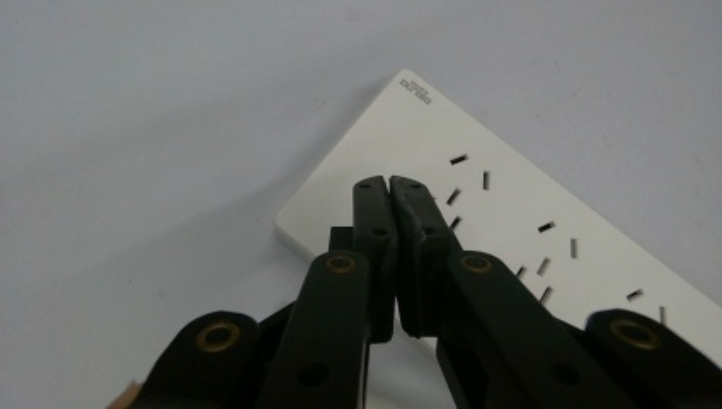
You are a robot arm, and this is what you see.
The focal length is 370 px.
* **camera depth of the spot at pixel x=31, y=208:** 14.4 cm.
* **camera depth of the spot at pixel x=143, y=106:** 15.9 cm.
* **camera depth of the spot at pixel x=641, y=259:** 14.8 cm.
* **camera depth of the spot at pixel x=240, y=101:** 16.6 cm.
* **camera depth of the spot at pixel x=189, y=128:** 16.0 cm.
* **camera depth of the spot at pixel x=586, y=299:** 14.2 cm.
* **the spot at pixel x=479, y=72 depth value:** 18.7 cm.
